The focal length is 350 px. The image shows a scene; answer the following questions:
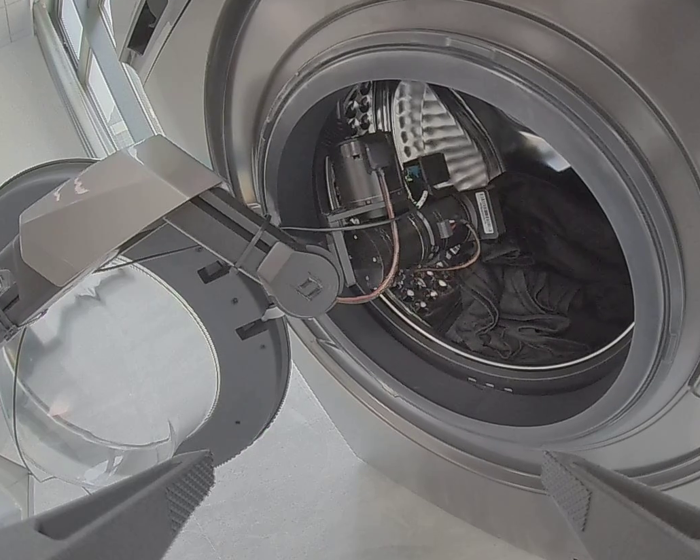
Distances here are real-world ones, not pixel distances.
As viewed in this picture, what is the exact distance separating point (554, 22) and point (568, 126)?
1.53 inches

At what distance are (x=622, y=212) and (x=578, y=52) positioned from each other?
2.55 inches

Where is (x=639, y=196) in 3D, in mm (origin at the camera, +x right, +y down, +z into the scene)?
(112, -33, 110)

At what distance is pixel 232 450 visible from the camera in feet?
1.446

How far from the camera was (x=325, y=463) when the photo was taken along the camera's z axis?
67.6cm

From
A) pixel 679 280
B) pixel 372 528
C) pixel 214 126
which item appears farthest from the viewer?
pixel 372 528

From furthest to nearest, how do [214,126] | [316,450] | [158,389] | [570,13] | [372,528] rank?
[316,450]
[372,528]
[158,389]
[214,126]
[570,13]

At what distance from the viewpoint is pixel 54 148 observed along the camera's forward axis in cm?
260.3

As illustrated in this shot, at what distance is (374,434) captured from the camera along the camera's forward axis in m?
0.481

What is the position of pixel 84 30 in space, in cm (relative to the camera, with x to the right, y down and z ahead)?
(-178.4, -164.3, 170.9)

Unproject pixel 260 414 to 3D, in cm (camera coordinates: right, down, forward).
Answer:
(-11.3, 16.8, 42.3)

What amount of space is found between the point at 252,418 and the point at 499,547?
1.326ft

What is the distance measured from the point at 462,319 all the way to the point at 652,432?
0.766 feet

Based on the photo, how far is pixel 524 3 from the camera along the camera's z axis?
0.317 ft

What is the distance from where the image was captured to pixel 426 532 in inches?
19.01

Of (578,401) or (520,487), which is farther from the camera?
(520,487)

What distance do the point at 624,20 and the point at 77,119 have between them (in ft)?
12.671

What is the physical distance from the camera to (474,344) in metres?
0.360

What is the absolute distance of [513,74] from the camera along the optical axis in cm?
11.6

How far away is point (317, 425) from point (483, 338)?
0.546 metres

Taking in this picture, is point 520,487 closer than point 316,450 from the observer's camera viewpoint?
Yes

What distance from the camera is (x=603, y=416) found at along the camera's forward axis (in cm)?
18.1

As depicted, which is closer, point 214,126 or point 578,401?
point 578,401
